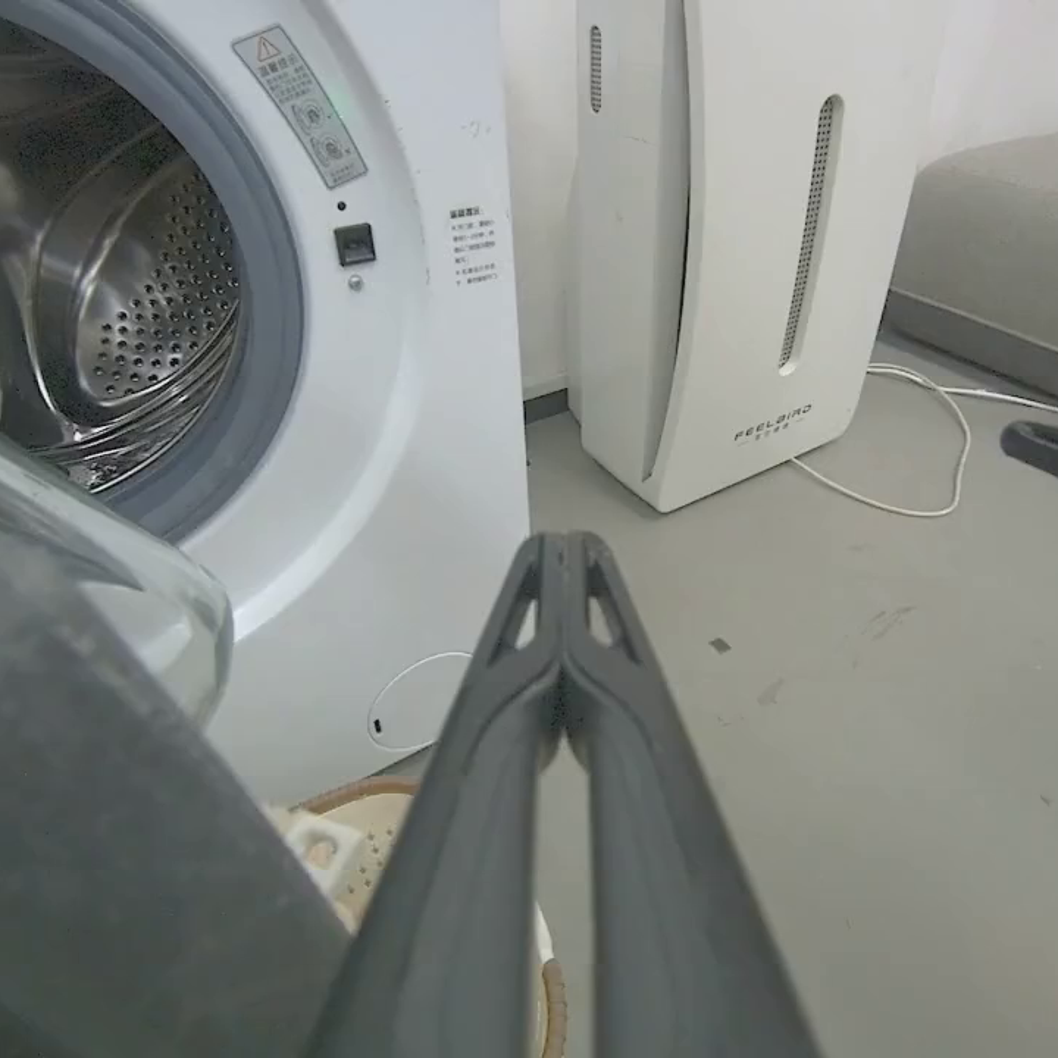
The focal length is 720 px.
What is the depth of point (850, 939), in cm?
55.4
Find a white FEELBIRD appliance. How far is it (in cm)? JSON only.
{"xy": [757, 97], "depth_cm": 67.8}
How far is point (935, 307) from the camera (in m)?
1.234
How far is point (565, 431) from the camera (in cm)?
118.0
